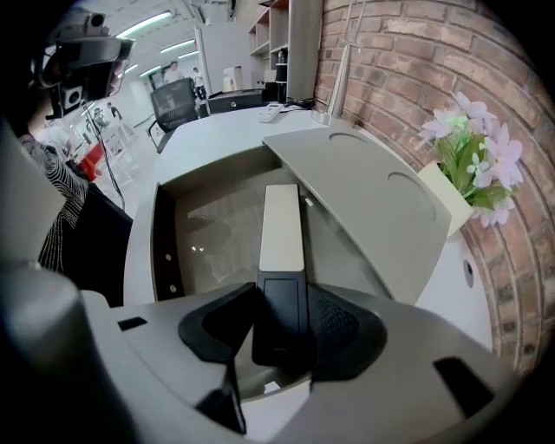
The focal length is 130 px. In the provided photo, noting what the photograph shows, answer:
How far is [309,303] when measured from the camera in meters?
0.09

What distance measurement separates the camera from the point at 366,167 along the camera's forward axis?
136mm

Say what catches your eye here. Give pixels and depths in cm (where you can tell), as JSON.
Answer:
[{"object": "flower pot", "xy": [478, 160]}, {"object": "remote control", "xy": [281, 228], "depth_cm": 11.6}]

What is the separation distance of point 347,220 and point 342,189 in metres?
0.04

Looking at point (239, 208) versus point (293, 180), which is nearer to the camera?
point (239, 208)

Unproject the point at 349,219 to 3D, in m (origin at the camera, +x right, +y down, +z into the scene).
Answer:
(0.055, -0.001, 0.098)

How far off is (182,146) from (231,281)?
0.35 meters

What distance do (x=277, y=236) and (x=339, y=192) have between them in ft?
0.22

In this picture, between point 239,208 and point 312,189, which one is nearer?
point 312,189

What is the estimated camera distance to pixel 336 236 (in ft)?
0.44

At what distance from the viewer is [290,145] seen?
15.4cm

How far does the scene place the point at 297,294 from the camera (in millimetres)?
95

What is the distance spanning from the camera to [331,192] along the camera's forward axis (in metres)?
0.11

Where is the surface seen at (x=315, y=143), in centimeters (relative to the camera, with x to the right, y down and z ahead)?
(4.6, -10.5, 15.8)

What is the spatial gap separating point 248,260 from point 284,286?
0.05 meters

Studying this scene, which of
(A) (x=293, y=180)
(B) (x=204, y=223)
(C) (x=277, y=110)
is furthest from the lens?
(C) (x=277, y=110)

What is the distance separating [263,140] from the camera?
0.16 m

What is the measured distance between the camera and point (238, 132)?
0.28 meters
